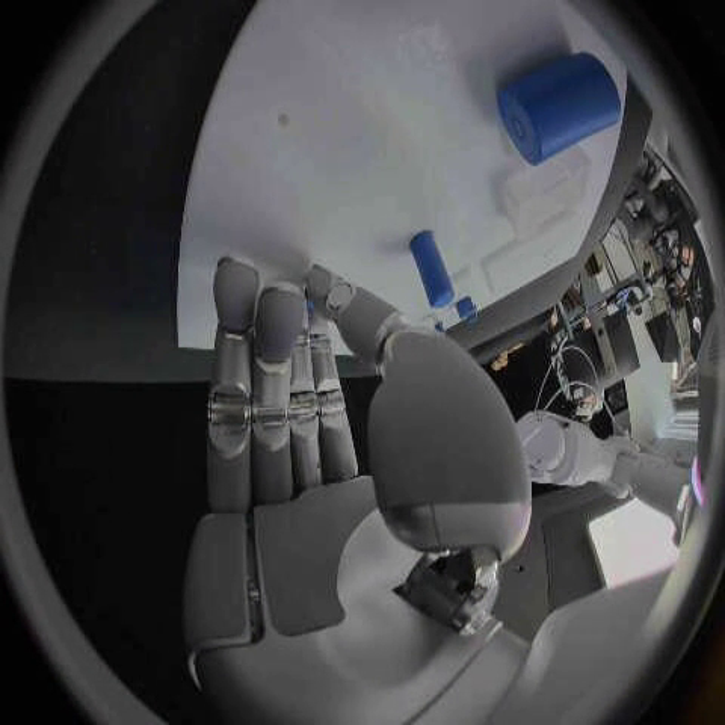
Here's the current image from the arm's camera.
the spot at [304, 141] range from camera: 0.062 m
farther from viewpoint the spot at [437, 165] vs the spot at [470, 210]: the spot at [470, 210]
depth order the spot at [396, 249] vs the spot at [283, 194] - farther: the spot at [396, 249]
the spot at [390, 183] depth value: 0.088 m
